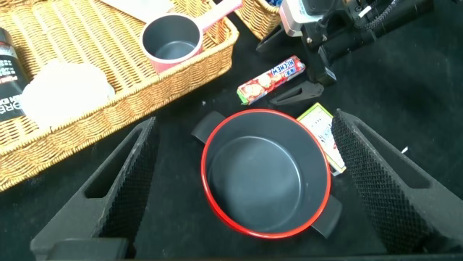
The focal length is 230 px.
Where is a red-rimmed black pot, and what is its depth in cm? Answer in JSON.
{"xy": [265, 175], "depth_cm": 32.1}
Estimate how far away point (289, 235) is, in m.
0.23
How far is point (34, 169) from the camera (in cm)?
28.5
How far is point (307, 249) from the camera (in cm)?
28.7
